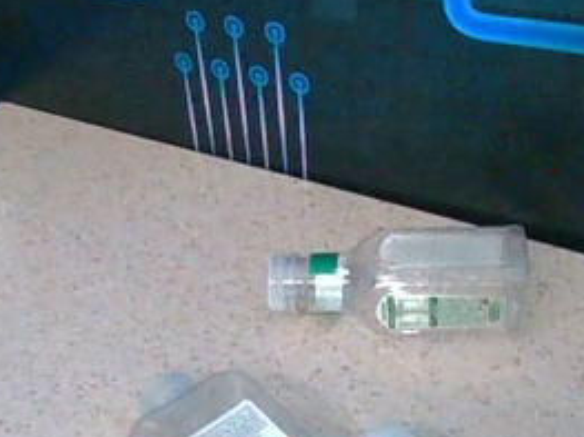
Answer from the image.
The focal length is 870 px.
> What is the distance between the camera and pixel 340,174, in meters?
The depth is 0.730 m.
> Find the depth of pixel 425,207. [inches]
Maybe 27.8 in.
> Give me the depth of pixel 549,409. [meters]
Its depth is about 0.542 m.
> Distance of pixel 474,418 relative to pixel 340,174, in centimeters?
approx 25.5 cm
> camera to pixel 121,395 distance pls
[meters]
I'd estimate 0.573 m.
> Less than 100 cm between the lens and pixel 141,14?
yes
